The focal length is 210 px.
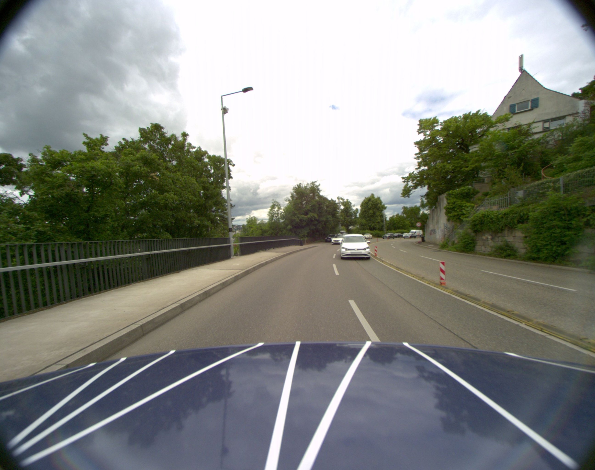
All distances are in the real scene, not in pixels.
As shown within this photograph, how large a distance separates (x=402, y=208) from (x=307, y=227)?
791 inches

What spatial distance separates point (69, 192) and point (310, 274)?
834cm

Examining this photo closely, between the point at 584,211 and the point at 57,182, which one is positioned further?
the point at 584,211

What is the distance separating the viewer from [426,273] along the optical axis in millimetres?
8847

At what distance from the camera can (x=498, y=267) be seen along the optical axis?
9.91 m

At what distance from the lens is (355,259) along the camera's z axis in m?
14.0

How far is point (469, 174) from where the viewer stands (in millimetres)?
21417

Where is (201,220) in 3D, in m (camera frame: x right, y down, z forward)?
(-6.77, -1.18, 14.62)

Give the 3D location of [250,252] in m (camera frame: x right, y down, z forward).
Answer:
(-3.62, 1.12, 15.77)

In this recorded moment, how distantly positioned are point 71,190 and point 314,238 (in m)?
31.9

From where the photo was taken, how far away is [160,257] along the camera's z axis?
7.17 metres

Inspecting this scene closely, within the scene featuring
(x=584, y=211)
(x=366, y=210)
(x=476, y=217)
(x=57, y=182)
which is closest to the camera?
(x=57, y=182)

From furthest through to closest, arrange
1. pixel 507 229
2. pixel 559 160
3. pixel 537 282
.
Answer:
pixel 559 160 > pixel 507 229 > pixel 537 282

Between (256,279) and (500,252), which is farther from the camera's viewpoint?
(500,252)

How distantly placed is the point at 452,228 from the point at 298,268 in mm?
17407

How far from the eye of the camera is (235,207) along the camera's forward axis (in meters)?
21.3

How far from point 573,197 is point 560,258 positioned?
2498 mm

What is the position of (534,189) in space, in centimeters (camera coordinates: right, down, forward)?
(1138, -229, 1006)

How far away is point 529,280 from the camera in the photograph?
726 cm

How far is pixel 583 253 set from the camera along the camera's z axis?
797 centimetres

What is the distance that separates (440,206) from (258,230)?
2442 centimetres

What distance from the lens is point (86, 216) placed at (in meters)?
8.69

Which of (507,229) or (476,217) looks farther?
(476,217)
